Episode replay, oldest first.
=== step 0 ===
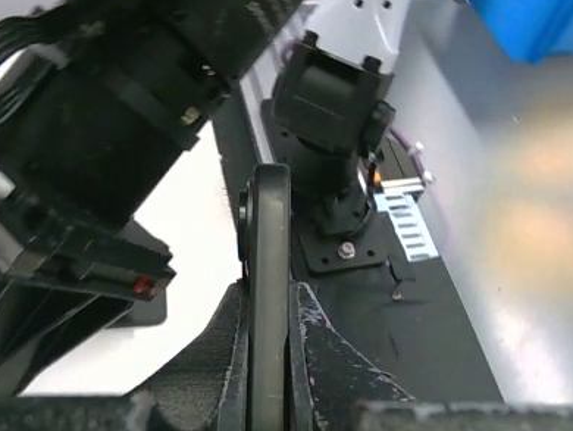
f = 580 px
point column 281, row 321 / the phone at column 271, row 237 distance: 0.7 inches
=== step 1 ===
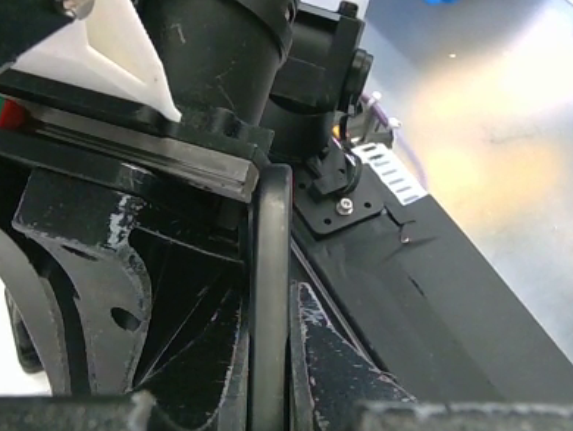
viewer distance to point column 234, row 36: 5.6 inches
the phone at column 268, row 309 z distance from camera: 4.3 inches
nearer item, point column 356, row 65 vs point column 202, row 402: Point column 202, row 402
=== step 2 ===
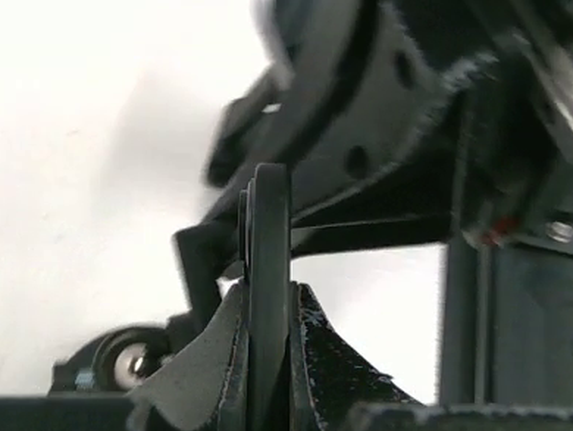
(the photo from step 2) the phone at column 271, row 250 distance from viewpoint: 4.6 inches
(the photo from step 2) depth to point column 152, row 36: 17.0 inches
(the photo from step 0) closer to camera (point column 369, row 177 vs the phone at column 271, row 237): The phone at column 271, row 237
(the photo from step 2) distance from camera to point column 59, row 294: 13.7 inches
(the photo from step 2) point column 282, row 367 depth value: 4.0 inches
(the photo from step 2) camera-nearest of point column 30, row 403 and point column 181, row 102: Point column 30, row 403
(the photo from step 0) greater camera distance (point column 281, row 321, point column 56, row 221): Point column 56, row 221
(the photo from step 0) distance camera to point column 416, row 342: 17.6 inches
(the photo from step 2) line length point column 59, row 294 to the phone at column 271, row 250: 10.7 inches
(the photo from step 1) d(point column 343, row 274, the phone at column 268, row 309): 13.5 inches
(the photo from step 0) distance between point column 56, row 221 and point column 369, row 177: 16.0 inches
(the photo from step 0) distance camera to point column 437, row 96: 24.5 inches
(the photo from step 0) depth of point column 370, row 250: 19.1 inches
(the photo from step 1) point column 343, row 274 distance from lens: 17.6 inches
